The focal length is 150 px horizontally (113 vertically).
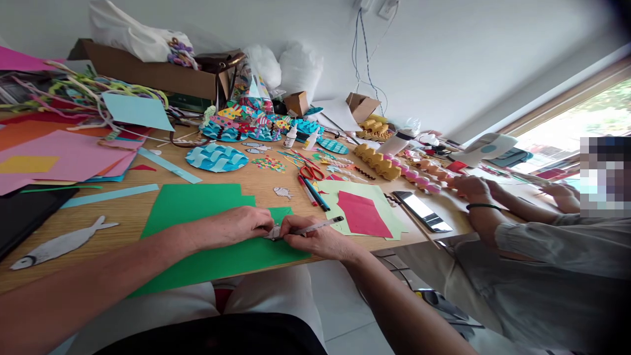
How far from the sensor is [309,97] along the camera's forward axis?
3.095ft

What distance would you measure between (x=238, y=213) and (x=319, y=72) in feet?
3.572

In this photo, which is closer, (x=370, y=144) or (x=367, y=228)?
(x=367, y=228)

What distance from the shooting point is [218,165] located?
327 mm

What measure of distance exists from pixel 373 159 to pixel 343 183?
253 millimetres

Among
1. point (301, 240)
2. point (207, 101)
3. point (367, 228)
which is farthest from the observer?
point (207, 101)

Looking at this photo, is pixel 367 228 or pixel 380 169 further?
pixel 380 169

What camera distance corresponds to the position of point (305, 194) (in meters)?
0.378

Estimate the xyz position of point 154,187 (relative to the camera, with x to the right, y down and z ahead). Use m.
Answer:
(-0.292, 0.025, 0.235)

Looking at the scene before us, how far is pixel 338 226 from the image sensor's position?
13.38 inches

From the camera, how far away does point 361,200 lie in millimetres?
438

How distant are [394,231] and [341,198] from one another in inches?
5.75

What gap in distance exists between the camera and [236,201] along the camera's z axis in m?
0.286

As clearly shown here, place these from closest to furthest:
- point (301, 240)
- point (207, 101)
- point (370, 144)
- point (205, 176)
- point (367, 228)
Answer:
point (301, 240), point (205, 176), point (367, 228), point (207, 101), point (370, 144)

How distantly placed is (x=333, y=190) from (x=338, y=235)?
204 millimetres

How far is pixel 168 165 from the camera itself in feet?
0.931

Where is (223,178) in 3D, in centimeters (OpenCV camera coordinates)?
(-20.6, 0.2, 31.7)

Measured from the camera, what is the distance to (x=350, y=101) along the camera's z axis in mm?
1071

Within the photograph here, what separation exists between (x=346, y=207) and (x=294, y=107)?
0.745 meters

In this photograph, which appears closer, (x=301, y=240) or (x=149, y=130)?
(x=301, y=240)

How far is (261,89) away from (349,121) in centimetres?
59.1

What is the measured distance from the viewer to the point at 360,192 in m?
0.461

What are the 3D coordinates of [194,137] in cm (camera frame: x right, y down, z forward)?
(-34.0, -14.9, 38.5)
